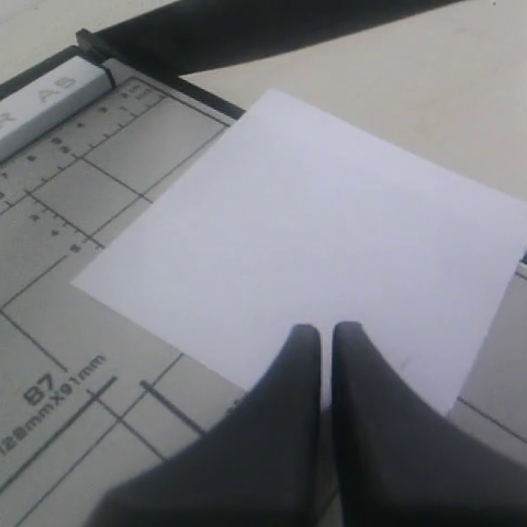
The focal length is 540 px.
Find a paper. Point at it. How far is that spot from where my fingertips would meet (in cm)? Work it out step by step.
Where the fingertips would meet: at (334, 383), depth ≈ 12.0 cm
Paper: at (307, 220), depth ≈ 17.6 cm
Ahead = object depth − fingertip depth = 17.6 − 12.0 = 5.6 cm
Right of the fingertips ≈ -0.8 cm
Down from the fingertips ≈ -3.8 cm
Distance = √(ahead² + right² + down²) = √(5.6² + (-0.8)² + (-3.8)²) = 6.8 cm
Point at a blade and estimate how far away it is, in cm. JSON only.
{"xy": [253, 27], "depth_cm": 16.5}
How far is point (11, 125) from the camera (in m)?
0.189
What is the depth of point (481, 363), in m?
0.141
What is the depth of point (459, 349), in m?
0.144
